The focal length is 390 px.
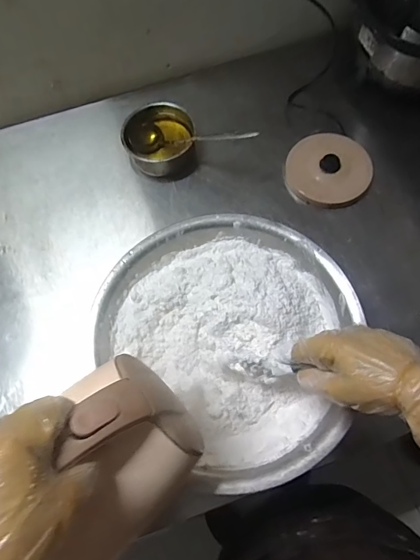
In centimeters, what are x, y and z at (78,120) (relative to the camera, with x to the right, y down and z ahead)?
(-27.5, -33.3, 80.5)

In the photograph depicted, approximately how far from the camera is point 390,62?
71.7 cm

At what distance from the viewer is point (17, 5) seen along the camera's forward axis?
2.094ft

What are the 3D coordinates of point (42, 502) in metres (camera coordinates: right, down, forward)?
(-0.105, 0.140, 0.243)

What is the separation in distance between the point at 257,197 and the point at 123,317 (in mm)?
340

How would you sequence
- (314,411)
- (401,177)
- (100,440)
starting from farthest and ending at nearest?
(401,177)
(314,411)
(100,440)

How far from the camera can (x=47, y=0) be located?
2.134ft

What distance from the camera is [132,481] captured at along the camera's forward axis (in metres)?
0.333

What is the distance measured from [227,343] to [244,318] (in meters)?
0.047

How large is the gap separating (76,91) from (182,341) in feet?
1.943

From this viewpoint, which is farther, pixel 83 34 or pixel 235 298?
pixel 83 34

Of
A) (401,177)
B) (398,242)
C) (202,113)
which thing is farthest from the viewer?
(202,113)

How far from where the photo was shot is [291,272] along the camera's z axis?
22.85 inches

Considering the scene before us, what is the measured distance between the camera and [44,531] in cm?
23.9

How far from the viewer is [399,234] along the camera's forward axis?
0.661 meters

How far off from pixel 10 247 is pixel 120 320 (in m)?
0.289

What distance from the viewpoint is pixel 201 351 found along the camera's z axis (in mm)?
547

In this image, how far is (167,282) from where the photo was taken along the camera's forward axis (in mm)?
565

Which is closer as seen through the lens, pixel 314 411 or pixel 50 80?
pixel 314 411

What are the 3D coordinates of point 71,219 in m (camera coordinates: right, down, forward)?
(-0.256, -0.111, 0.714)

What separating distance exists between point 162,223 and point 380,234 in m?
0.383

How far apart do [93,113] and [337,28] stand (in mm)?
517

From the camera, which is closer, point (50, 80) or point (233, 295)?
point (233, 295)
